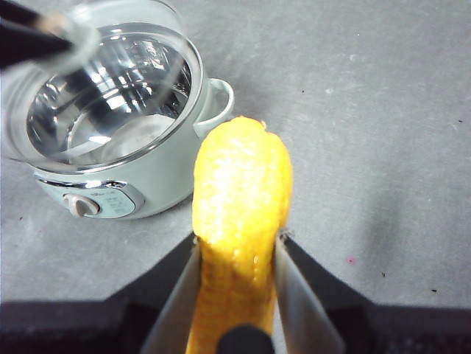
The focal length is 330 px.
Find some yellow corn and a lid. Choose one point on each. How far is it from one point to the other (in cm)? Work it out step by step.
Yellow corn: at (240, 198), depth ≈ 11.8 cm
Lid: at (43, 88), depth ≈ 41.5 cm
Offset in the image plane ≈ 27.2 cm
Depth offset = 41.5 - 11.8 = 29.7 cm
Distance = √(offset in the image plane² + depth offset²) = √(27.2² + 29.7²) = 40.3 cm
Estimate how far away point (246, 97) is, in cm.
53.1
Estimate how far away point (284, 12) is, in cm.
62.6
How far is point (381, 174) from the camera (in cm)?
43.1
